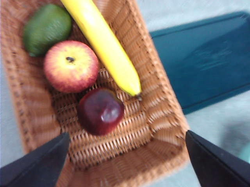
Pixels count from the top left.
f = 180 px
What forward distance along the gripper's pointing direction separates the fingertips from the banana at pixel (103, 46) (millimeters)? 159 mm.
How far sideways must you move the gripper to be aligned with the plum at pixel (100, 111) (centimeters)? Left: 3.5 cm.
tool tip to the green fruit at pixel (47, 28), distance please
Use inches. 8.0 in.
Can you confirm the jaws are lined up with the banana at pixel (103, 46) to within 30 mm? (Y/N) N.
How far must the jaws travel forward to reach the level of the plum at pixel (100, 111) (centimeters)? 9.5 cm.
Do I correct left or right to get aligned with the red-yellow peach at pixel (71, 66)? Left.
